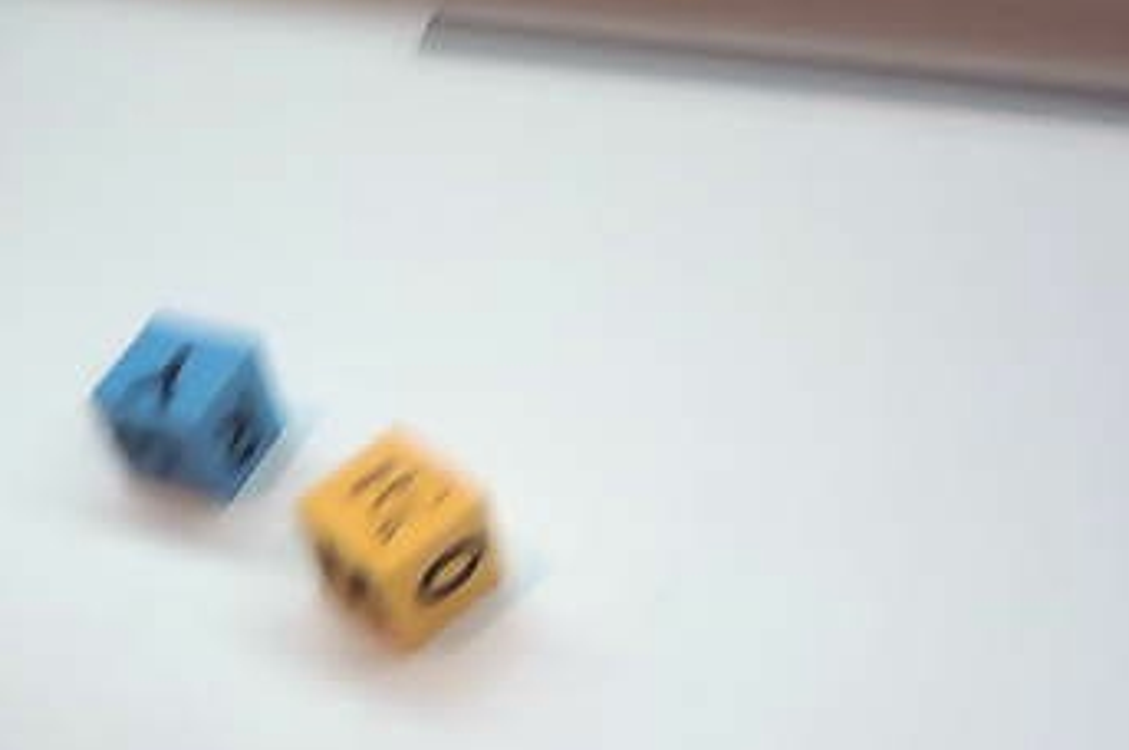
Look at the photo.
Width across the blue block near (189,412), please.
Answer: Close to 6.9 centimeters.
